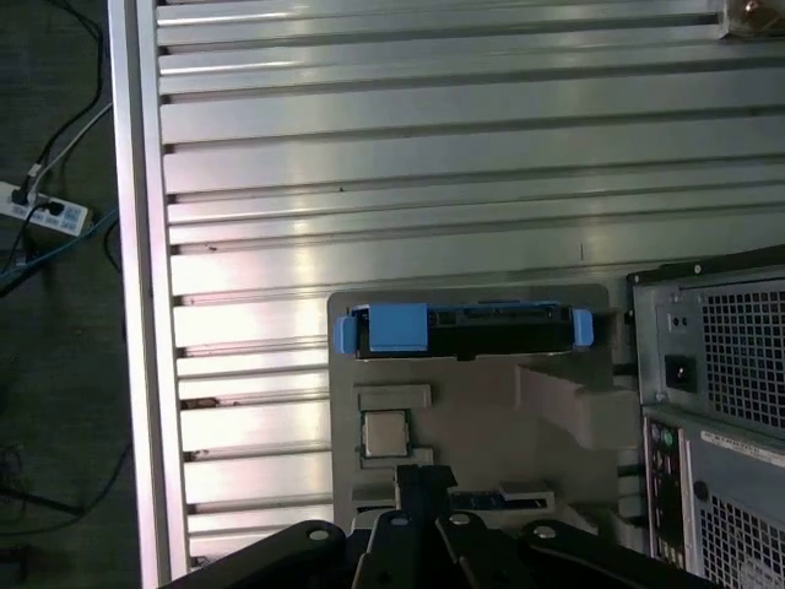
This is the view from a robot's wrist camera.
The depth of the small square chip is 0.36 m.
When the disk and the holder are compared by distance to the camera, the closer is the disk.
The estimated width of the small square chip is 0.03 m.
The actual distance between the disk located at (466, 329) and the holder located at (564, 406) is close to 0.09 m.
